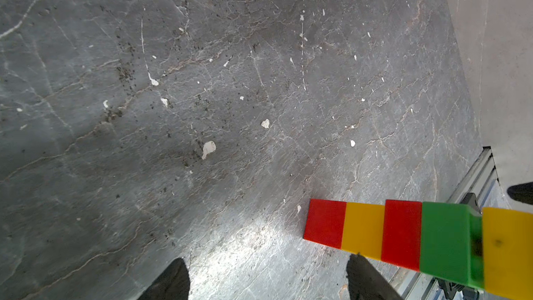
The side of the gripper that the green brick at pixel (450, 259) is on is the right.
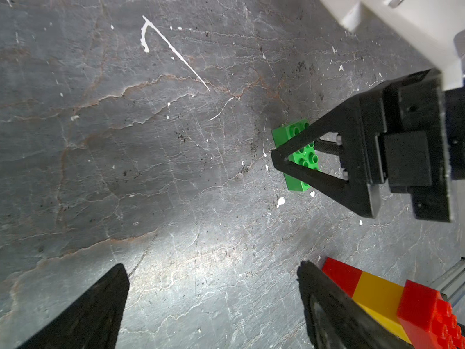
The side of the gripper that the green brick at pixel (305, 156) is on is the right.
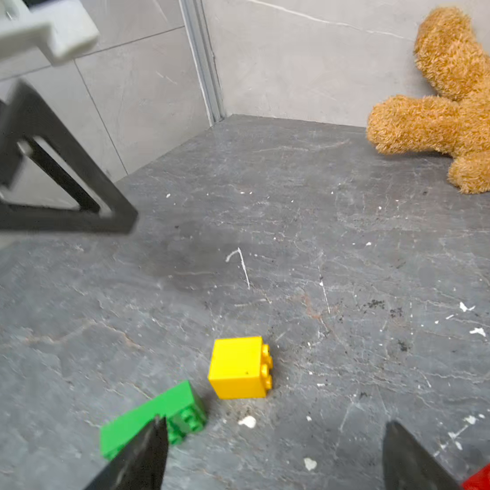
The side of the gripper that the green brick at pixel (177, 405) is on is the left.
